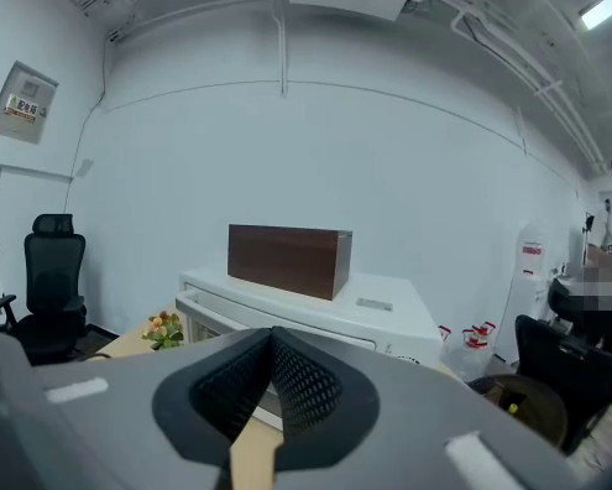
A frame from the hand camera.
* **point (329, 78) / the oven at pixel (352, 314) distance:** 1.535 metres.
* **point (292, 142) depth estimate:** 1.091 metres.
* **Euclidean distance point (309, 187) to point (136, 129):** 1.464 metres.
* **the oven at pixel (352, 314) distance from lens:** 0.218 metres.
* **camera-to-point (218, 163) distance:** 1.053 metres.
